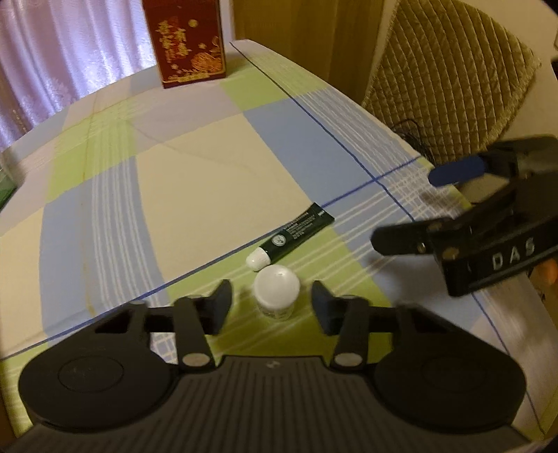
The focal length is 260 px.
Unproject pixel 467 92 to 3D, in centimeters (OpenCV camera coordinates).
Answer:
(47.3, -32.0, 44.4)

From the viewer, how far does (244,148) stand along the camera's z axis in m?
0.275

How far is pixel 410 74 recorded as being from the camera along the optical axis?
567 millimetres

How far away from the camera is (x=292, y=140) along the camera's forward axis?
0.283 m

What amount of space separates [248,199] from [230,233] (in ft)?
0.125

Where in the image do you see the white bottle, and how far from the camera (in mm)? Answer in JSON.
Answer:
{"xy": [277, 291], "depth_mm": 132}

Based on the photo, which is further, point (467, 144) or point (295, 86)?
point (467, 144)

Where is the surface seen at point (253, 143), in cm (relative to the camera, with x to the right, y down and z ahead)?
(-2.2, -8.8, 27.9)

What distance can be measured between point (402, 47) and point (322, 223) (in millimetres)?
664

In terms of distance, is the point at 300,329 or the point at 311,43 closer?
the point at 300,329

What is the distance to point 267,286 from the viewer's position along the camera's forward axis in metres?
0.133

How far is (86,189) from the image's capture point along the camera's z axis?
24.8cm

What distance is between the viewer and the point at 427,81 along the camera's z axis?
53.3 cm

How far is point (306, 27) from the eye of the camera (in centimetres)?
52.8

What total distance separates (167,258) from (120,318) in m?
0.134

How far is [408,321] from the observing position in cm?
7.3

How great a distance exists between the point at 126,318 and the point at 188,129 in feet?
0.885

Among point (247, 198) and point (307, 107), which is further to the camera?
point (307, 107)
